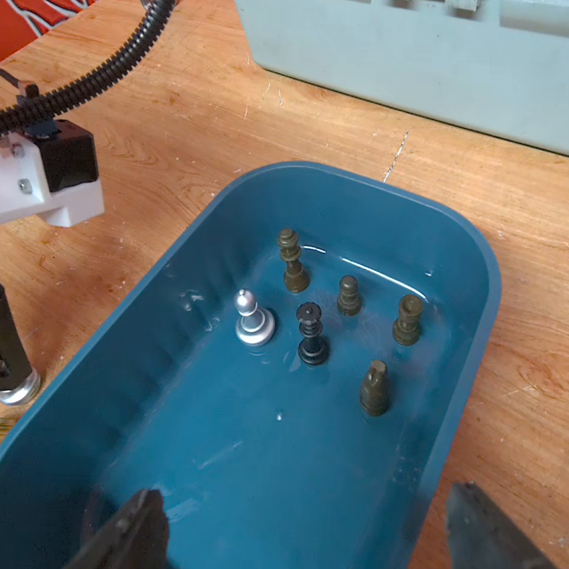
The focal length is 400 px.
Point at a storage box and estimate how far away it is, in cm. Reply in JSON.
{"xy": [241, 475], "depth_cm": 21.5}
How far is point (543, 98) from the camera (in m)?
0.28
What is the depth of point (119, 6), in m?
0.59
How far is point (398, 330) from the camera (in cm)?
24.1
